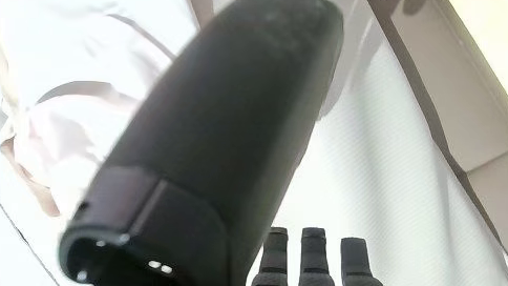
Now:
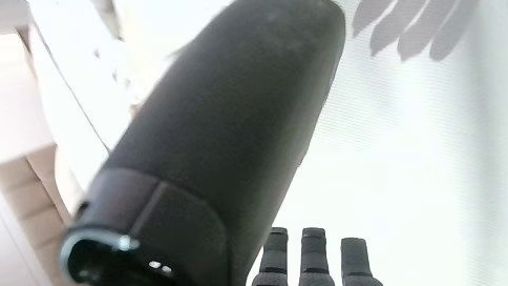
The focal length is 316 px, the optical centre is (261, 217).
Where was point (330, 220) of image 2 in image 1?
hidden
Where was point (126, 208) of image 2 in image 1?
on the gripper
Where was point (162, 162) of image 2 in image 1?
on the gripper
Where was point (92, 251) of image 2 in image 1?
on the gripper
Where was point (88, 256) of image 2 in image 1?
on the gripper
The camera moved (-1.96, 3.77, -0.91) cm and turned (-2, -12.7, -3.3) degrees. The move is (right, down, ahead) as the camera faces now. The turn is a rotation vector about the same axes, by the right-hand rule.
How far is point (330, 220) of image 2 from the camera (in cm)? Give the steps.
Same point in image 1: hidden, so can't triangulate
Depth ≈ 37.9 cm
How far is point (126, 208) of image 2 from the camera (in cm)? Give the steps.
Same point in image 1: it moves with the camera, so can't triangulate
Depth ≈ 5.0 cm
